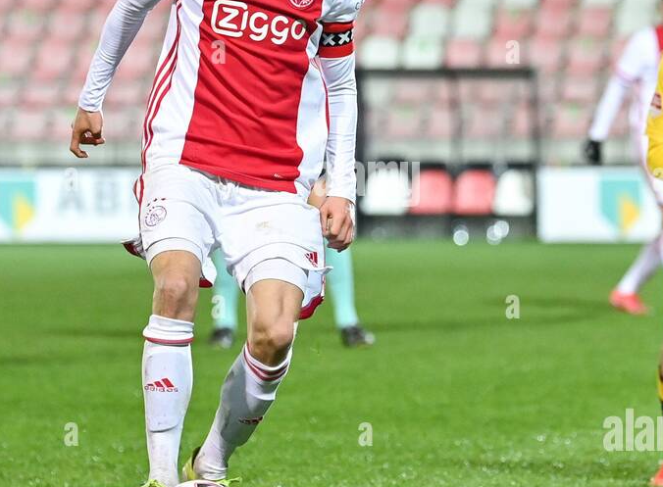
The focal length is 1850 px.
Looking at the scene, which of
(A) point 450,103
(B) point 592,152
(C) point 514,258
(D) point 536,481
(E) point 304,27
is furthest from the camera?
(A) point 450,103

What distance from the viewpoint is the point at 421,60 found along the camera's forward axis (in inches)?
926

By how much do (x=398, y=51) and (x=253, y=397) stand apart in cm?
1867

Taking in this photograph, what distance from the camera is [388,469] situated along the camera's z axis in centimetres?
643

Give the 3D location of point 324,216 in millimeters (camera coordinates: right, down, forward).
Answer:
(-21, -77, 5212)

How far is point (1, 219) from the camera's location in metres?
21.6

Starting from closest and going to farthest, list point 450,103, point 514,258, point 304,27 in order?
point 304,27, point 514,258, point 450,103

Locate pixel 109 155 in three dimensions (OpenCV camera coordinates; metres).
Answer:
(-2.76, -1.10, 23.13)

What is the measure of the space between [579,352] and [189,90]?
5.38 m

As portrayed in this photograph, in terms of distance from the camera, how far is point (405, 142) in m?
22.5

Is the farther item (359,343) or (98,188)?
(98,188)

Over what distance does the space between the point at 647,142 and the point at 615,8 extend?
18081 mm

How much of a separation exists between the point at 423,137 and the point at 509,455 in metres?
16.0

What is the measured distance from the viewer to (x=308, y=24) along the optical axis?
17.0 feet

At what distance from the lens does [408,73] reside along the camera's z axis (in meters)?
22.4

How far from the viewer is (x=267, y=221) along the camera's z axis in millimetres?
5102

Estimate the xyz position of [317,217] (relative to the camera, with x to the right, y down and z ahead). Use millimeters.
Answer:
(-40, -75, 5267)

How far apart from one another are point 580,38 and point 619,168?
3.42 meters

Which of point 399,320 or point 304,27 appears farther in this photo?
point 399,320

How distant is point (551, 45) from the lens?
23.7m

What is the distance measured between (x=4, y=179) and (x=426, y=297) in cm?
904

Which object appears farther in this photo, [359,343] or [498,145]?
[498,145]

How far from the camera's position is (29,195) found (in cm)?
2152
